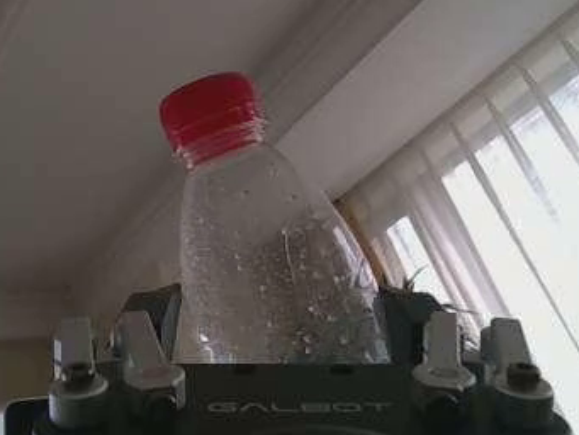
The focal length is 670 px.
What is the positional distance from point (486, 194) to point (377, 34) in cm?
96.4

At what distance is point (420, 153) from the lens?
2953 millimetres

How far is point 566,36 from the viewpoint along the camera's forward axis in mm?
2500

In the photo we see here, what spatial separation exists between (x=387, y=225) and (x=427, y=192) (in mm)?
251

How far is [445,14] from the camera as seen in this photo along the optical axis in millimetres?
2108

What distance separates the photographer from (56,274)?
3220 mm

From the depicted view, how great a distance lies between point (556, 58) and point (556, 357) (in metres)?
1.102

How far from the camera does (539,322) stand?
2.543 metres

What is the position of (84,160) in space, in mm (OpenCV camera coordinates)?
(-768, -213, 2431)

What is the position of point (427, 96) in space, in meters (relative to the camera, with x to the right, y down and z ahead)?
(0.532, -0.475, 2.586)

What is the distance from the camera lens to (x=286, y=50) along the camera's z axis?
7.449 ft

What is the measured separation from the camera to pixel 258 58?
2310 millimetres

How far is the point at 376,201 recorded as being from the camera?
10.243 feet

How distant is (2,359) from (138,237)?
2.860 feet
